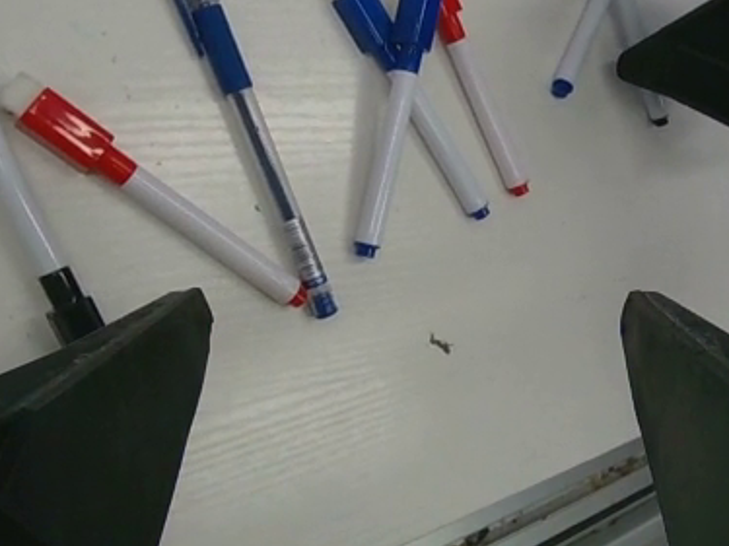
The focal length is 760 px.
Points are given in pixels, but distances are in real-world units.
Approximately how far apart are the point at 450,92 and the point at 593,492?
19.5 centimetres

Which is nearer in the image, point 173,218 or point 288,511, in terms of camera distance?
point 173,218

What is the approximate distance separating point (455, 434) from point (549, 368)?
5.7 centimetres

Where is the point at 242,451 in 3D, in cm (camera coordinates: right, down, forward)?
(-4.0, 5.9, 26.3)

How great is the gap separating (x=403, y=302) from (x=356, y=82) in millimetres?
86

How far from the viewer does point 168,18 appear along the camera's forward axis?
0.252m

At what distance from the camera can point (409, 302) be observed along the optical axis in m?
0.298

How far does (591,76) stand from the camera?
0.354 m

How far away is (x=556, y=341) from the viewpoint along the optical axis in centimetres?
33.7

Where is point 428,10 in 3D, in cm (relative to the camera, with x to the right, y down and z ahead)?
(2.4, -9.8, 27.8)

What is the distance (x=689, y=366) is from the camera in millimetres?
109

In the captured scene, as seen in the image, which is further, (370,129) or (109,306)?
(370,129)

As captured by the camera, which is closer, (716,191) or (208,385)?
(208,385)

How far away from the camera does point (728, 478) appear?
3.78 inches

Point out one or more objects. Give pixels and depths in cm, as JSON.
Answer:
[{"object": "red cap", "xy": [67, 127], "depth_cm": 22.6}, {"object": "blue gel pen", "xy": [220, 47], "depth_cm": 25.3}]

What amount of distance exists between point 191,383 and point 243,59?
15.1cm

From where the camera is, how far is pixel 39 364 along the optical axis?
11.0cm

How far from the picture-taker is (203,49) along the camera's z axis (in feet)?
0.837
